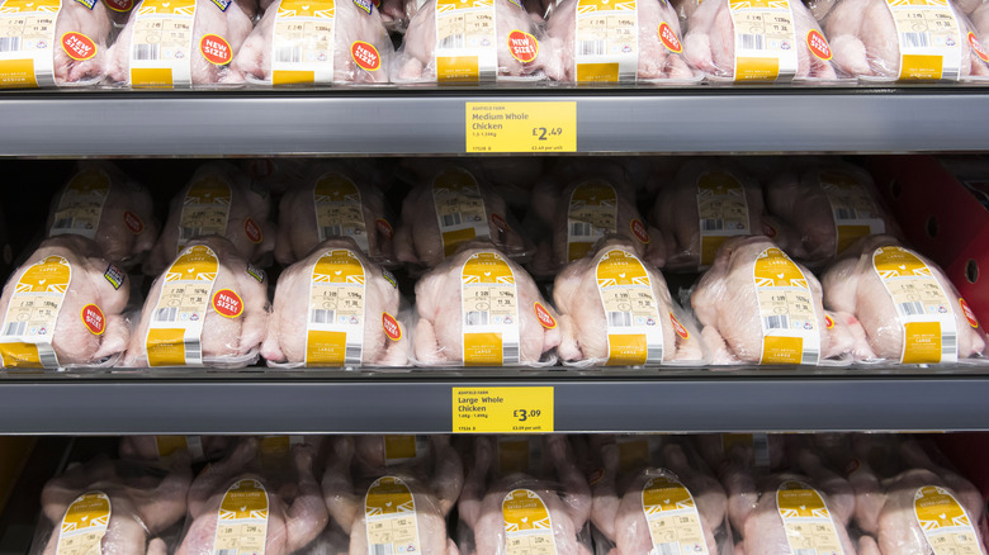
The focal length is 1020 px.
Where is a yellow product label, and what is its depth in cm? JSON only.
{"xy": [181, 309], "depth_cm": 126.1}
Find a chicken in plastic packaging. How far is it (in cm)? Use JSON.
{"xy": [767, 309], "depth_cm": 127.0}
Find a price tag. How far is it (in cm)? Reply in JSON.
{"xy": [521, 127], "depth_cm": 114.1}
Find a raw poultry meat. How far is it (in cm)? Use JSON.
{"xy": [481, 318], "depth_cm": 125.8}
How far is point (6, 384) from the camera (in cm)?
120.6
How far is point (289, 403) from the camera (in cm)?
121.9
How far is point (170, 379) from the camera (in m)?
1.219
